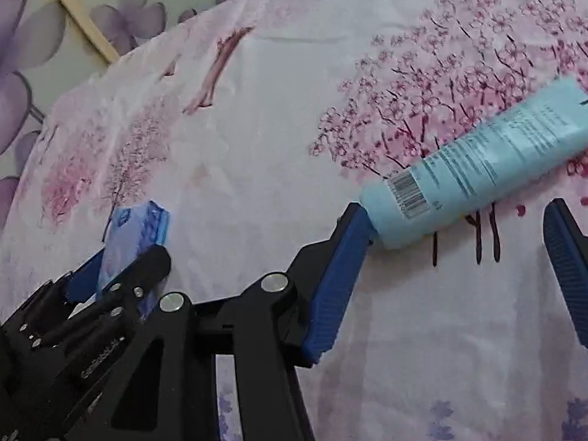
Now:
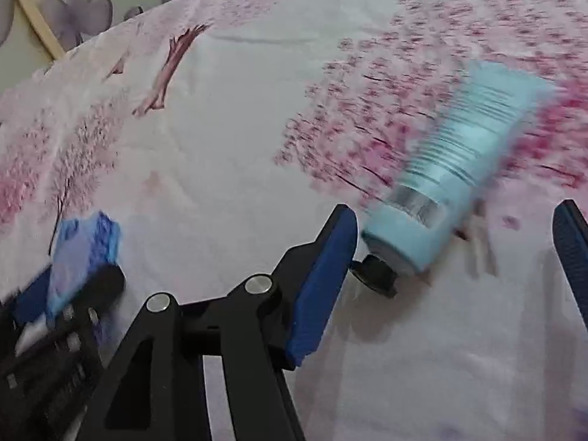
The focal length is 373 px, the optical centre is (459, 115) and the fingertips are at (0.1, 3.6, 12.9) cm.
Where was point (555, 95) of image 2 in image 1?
[573, 83]
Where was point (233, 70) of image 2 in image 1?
[274, 69]
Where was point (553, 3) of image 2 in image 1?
out of view
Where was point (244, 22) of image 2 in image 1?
[285, 22]
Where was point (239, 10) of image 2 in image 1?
[280, 12]
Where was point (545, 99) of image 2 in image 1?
[562, 89]
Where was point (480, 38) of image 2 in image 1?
[504, 29]
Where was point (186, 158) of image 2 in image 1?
[230, 151]
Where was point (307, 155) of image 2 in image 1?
[337, 145]
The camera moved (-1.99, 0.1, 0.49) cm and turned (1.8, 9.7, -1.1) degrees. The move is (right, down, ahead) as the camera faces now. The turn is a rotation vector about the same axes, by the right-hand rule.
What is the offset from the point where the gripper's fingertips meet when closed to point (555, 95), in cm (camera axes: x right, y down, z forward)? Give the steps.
Same point in image 1: (573, 83)
Lens distortion: small
With the camera's turn undone = (573, 83) rotated by (-1.8, -9.7, 1.1) degrees = (507, 97)
Shift in x = 507 - 555 = -48 px
Pixels from centre = 507 - 459 = 48 px
Depth = (focal length * move right - pixels from centre * move ahead) / shift = (373 * (-1.99) - 48 * 0.49) / (-48) = (-742.27 - 23.52) / (-48) = -765.79 / (-48) = 16.0 cm
Right of the camera = (x - centre x) * depth / focal length = (555 - 459) * 16.0 / 373 = 4.1 cm
Down from the camera = (y - centre y) * depth / focal length = (95 - 115) * 16.0 / 373 = -0.9 cm
From the fingertips = (right, down, depth) - fingertips = (4.1, -0.9, 16.0) - (0.1, 3.6, 12.9) = (4.0, -4.5, 3.1) cm
Would closing now pinch that exact spot? no
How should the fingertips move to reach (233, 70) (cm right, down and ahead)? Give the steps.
Same point in image 1: (274, 69)
Lens distortion: too large to triangulate
Depth ~ 20.2 cm
Right of the camera ~ -14.2 cm
Down from the camera ~ -2.8 cm
From the fingertips = (right, down, depth) - fingertips = (-14.2, -2.8, 20.2) - (0.1, 3.6, 12.9) = (-14.3, -6.4, 7.3) cm
Would closing now pinch that exact spot? no
